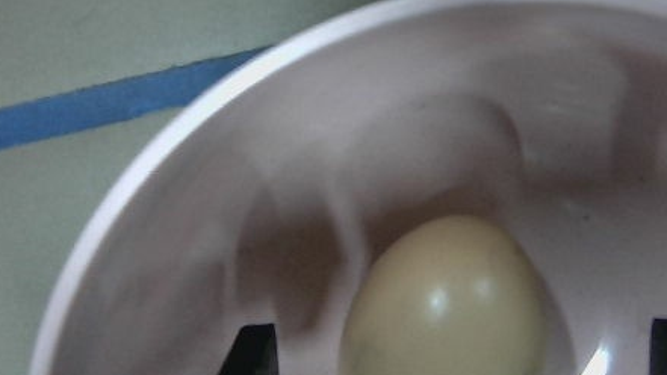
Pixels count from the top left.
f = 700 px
- fingertip-to-egg distance: 2 centimetres
